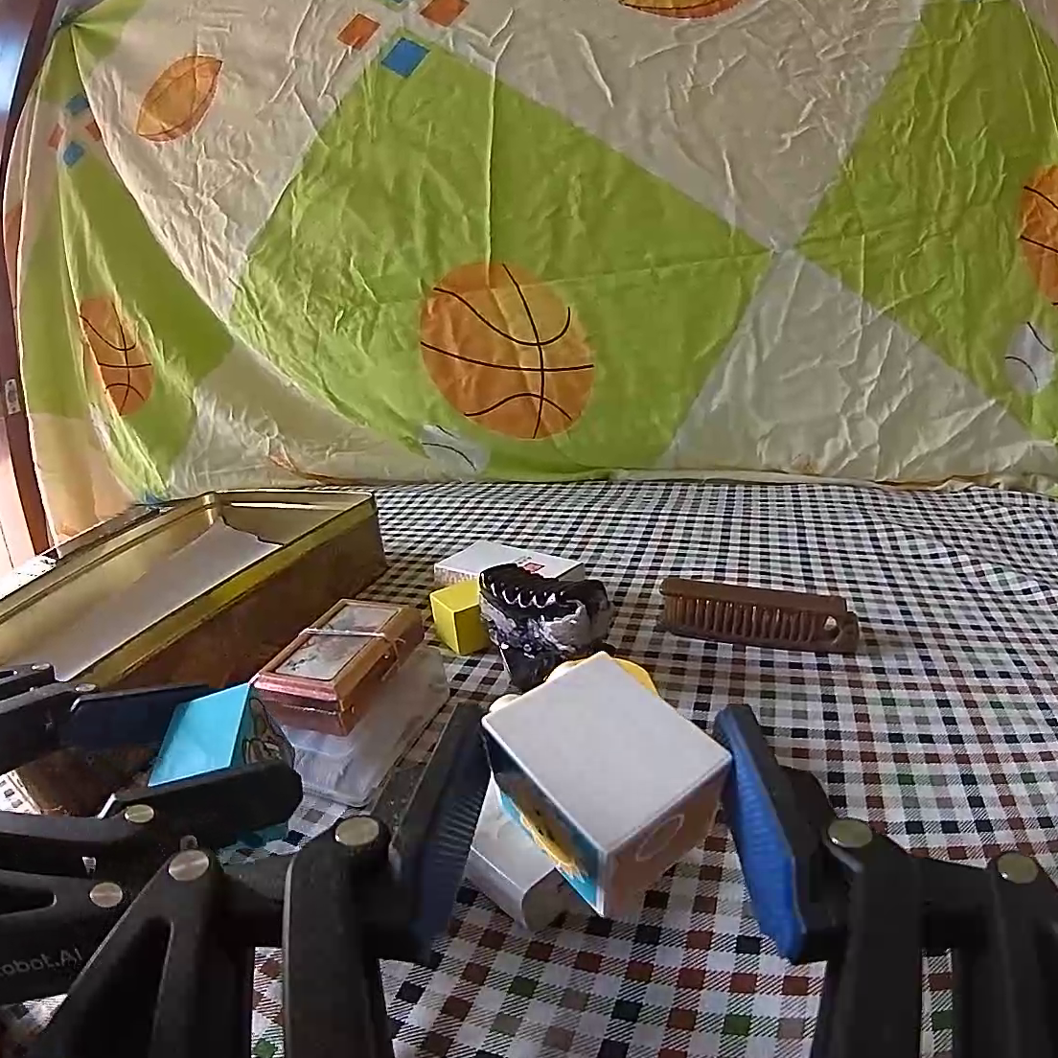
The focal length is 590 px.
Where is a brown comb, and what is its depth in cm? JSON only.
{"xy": [696, 609], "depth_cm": 27.7}
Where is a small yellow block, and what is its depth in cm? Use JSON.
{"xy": [456, 604], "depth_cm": 27.5}
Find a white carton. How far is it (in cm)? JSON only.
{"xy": [600, 769], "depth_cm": 9.8}
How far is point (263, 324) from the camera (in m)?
0.485
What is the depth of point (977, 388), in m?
0.430
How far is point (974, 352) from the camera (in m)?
0.418
